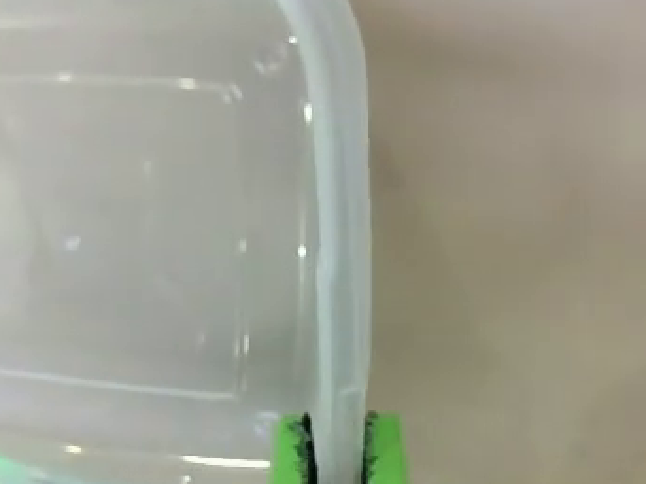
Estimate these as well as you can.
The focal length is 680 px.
### What's the distance to the basket at (40, 157) from the camera position, in cm? Leave out the unit.
22

### Camera-to-spot at pixel (571, 4) range, in cm? Leave out the unit.
18

### What distance separates the basket at (40, 157) from the spot at pixel (178, 25), in cm? Leave out the unit.
7

